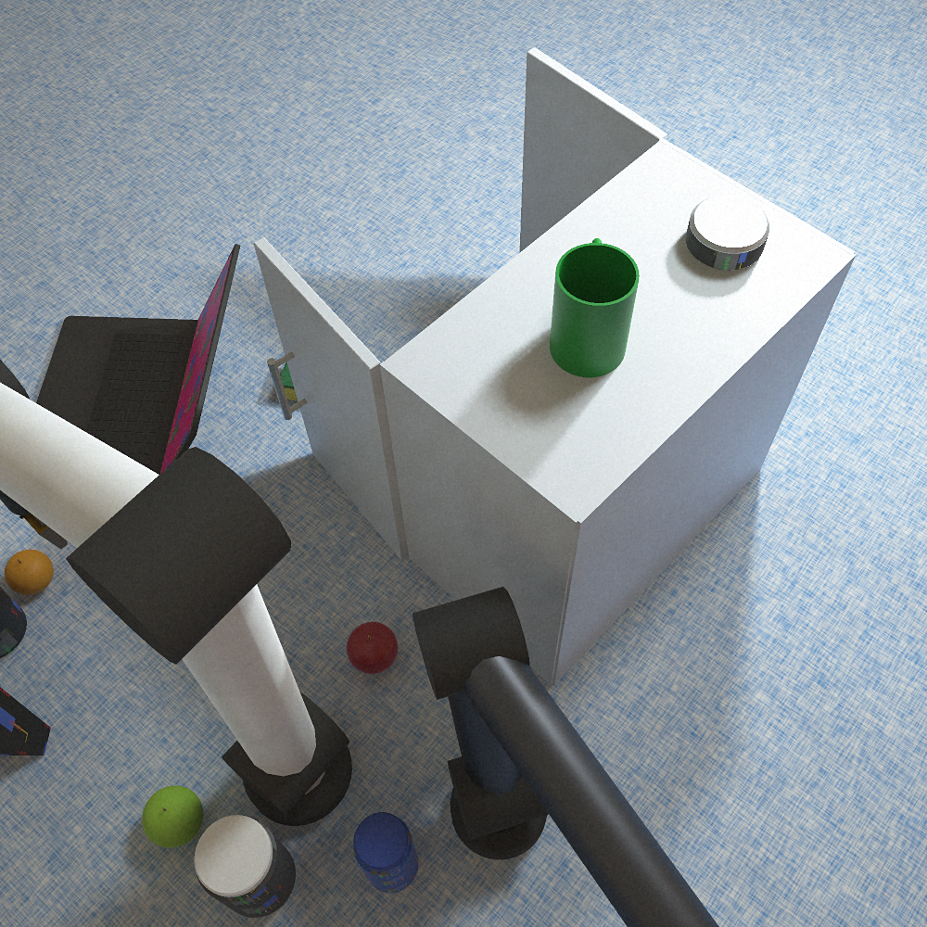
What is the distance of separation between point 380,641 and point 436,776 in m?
0.181

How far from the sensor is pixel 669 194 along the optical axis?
1149 millimetres

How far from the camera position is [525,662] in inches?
39.09

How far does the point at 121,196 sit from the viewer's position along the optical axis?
5.910 feet

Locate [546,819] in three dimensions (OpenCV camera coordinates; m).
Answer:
(0.101, 0.433, 1.227)

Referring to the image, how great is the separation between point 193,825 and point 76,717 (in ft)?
0.781

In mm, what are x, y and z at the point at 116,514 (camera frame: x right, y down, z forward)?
(-232, 34, 673)

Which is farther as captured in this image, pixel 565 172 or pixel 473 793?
pixel 565 172

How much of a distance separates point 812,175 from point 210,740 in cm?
137.4

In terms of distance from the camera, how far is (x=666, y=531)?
1.249m

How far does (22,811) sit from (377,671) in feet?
1.530

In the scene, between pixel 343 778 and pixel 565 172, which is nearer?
pixel 343 778

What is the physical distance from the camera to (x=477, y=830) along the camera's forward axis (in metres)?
1.096

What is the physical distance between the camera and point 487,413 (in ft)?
3.271

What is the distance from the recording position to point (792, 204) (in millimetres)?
1755

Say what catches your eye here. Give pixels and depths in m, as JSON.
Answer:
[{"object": "laptop", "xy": [137, 377], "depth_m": 1.575}, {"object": "jar", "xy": [386, 852], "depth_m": 1.072}]

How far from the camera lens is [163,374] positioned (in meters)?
1.576

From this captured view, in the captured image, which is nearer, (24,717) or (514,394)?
(514,394)
